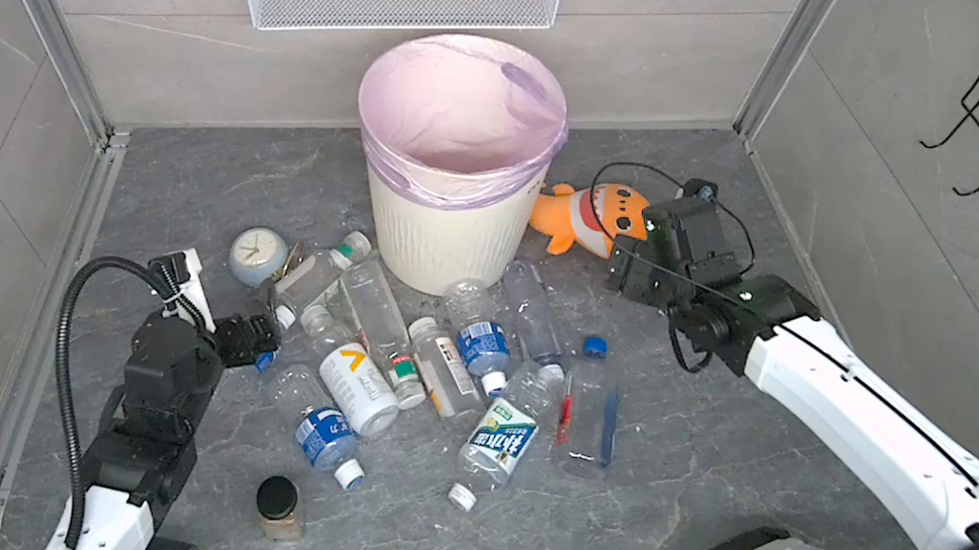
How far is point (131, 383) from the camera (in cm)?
58.7
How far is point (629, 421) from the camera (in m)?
0.90
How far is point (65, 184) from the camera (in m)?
1.19
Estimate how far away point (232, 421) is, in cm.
89.1
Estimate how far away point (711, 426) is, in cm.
88.9
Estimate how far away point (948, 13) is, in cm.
84.3
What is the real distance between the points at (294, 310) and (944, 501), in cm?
71.1
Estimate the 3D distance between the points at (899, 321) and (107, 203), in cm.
119.9
